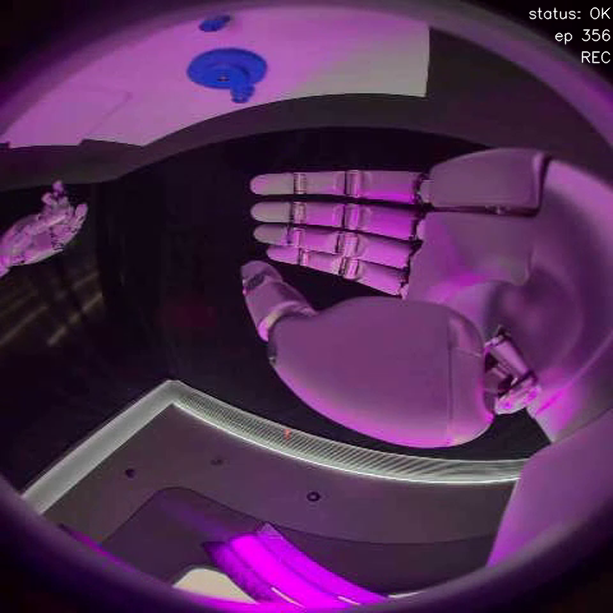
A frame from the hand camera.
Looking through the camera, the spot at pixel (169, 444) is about 100.8 centimetres away.
